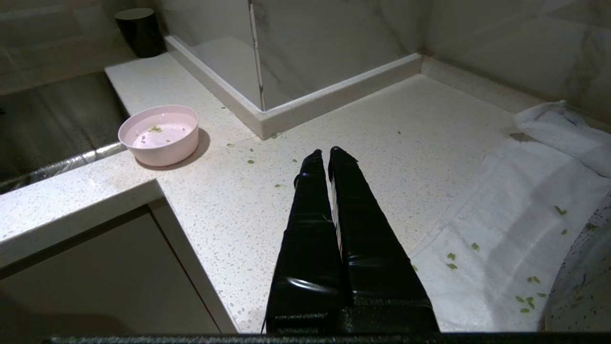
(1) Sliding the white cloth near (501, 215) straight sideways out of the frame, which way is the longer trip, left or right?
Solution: left
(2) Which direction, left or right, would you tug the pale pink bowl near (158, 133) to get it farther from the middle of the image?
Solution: left
